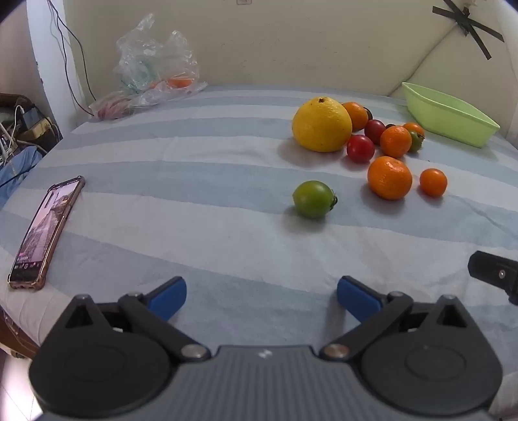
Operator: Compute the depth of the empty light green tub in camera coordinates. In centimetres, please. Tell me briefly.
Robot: Roughly 26.4 cm.
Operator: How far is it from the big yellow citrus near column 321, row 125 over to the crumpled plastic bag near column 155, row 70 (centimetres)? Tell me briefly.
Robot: Close to 44.6 cm.
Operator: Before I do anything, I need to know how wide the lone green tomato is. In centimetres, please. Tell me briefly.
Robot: That'd be about 3.3 cm.
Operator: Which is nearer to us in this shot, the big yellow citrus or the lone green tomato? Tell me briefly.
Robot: The lone green tomato, it seems.
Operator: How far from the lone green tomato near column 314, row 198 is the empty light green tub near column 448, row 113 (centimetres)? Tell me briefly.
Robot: The distance is about 29.7 cm.
